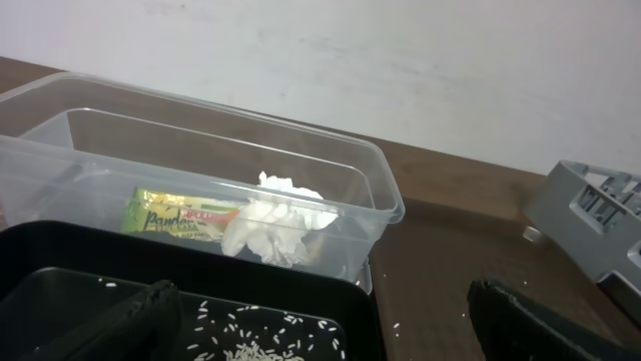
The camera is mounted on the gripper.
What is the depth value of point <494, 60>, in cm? 57.7 centimeters.
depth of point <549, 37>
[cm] 56.3 centimeters.
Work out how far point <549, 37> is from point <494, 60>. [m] 0.098 meters.
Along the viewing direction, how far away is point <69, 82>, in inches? 11.7 inches.
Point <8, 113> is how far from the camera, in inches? 9.6 inches.
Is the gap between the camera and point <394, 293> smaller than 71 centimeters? Yes.
